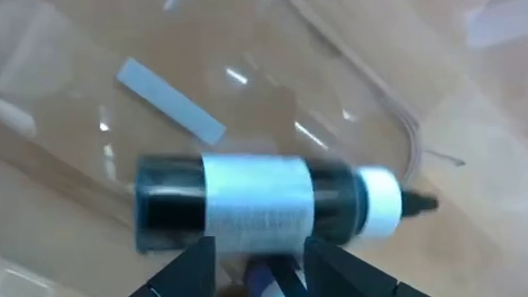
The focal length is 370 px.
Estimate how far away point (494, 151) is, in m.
0.174
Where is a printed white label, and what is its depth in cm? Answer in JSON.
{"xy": [261, 195], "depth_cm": 13.0}
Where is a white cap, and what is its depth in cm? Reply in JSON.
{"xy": [383, 189], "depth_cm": 14.2}
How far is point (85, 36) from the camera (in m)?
0.126
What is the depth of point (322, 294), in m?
0.089
